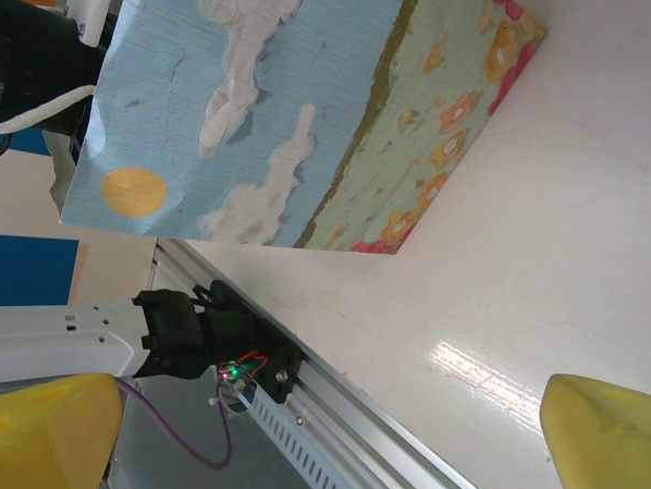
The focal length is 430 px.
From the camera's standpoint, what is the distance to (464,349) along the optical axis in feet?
1.104

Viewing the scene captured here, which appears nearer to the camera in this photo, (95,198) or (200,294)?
(95,198)

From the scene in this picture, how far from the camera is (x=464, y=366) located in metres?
0.335

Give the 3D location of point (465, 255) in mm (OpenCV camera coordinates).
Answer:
(112, 9, 342)

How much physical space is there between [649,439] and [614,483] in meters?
0.013

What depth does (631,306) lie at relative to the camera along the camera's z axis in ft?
0.853

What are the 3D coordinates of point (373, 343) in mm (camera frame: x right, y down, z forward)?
(45, 93, 401)

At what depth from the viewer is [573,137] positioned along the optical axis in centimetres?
29.0

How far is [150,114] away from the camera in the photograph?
7.30 inches

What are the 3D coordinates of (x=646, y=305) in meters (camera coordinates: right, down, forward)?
(0.193, 0.037, 0.255)

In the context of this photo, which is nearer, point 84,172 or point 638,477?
point 638,477

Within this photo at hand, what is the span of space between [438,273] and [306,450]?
9.73 inches

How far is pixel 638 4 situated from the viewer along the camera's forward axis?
269mm

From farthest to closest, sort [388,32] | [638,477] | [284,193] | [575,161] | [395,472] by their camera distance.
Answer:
[395,472]
[575,161]
[284,193]
[388,32]
[638,477]

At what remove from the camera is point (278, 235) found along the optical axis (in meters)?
0.283

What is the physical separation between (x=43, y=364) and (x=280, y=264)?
251 mm

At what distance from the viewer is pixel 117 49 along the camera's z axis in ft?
0.536

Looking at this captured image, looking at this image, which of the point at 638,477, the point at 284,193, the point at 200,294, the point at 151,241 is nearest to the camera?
the point at 638,477

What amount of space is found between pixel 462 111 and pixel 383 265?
0.156 meters

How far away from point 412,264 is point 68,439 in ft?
1.063

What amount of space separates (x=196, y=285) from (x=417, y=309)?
1.182 ft

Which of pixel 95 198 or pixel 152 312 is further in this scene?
pixel 152 312

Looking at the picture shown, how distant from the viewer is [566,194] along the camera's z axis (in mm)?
291
